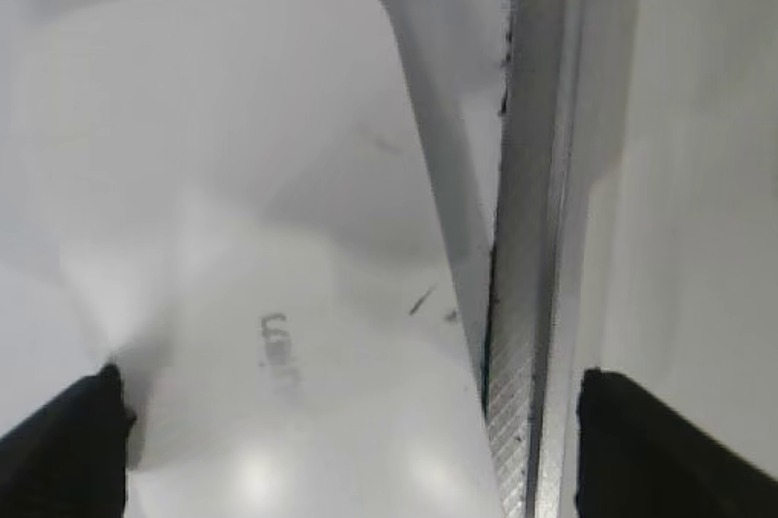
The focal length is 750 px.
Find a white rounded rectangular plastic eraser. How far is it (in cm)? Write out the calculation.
Pixel: (222, 147)
Edges: (121, 363), (450, 284)
Span in the image = sqrt((450 - 121)**2 + (363 - 284)**2) = 338 px
Physical span ~ 5.9 cm
Depth = focal length * physical span / span in the image = 750 * 5.9 / 338 = 13.1 cm
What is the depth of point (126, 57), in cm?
12.2
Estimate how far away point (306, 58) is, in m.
0.123
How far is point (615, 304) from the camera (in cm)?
17.6
